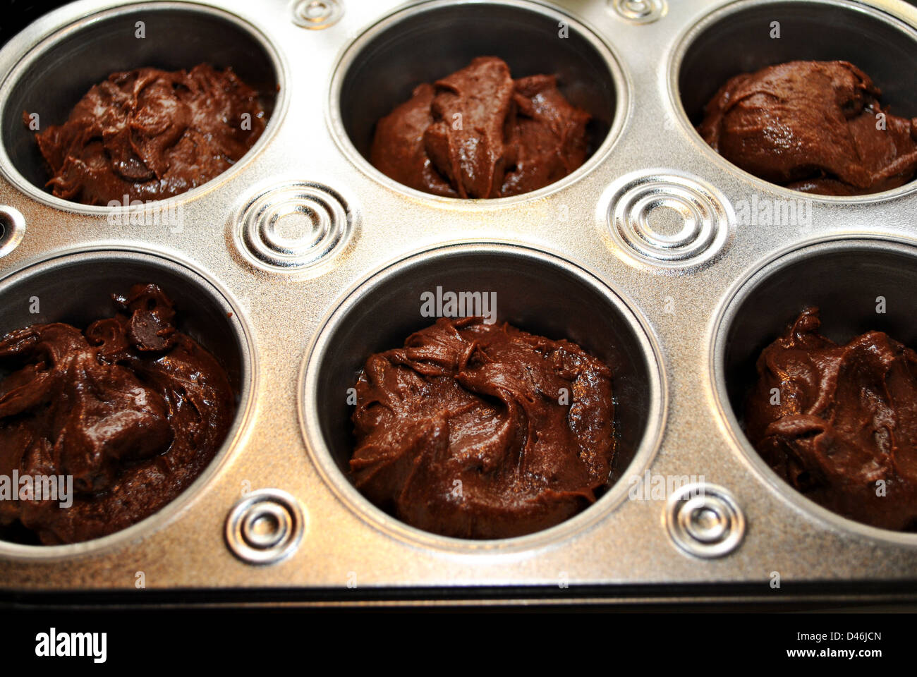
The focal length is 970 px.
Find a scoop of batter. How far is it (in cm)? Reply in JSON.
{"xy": [482, 429], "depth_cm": 19.8}
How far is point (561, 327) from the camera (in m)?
0.218
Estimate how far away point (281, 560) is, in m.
0.174
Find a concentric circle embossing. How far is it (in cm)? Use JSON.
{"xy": [669, 218], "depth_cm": 21.2}
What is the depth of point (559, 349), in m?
0.215
